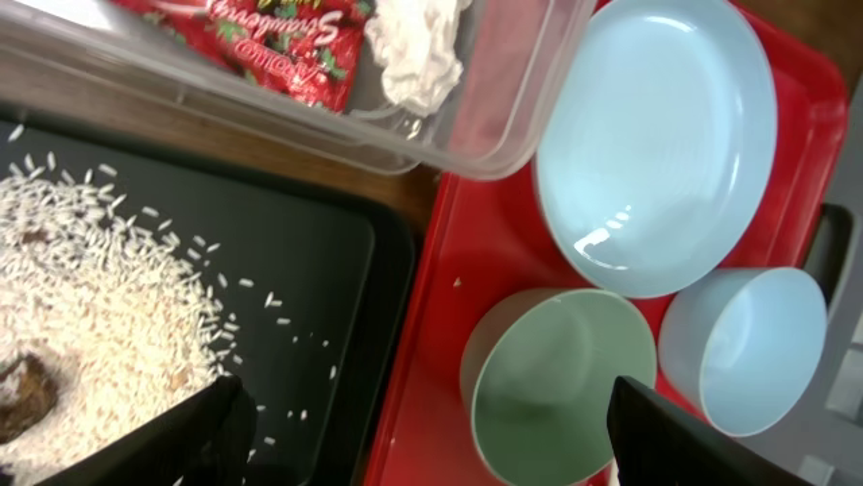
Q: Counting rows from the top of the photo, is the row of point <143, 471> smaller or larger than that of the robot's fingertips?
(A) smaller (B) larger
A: (B)
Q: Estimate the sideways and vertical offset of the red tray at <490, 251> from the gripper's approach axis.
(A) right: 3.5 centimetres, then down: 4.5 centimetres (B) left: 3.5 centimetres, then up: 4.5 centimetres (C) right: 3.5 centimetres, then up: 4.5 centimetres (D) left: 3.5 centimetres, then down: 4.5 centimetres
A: (A)
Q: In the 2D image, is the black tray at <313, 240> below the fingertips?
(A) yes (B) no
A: (B)
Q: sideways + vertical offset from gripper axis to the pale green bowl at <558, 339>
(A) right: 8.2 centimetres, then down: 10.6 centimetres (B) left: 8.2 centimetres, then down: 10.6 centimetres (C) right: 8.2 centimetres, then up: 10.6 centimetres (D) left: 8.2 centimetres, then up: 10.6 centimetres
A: (A)
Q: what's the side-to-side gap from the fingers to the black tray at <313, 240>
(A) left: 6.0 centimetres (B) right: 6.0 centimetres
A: (A)
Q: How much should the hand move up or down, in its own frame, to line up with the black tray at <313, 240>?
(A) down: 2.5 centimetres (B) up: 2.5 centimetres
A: (A)
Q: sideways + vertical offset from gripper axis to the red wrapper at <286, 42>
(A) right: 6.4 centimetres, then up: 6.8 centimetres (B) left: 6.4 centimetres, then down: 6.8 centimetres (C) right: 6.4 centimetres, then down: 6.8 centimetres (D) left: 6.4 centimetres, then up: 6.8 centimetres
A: (D)
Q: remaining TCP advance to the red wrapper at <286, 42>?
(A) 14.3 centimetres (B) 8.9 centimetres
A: (A)
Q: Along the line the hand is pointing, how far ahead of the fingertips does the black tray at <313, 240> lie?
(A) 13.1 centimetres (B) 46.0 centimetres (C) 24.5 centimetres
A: (A)
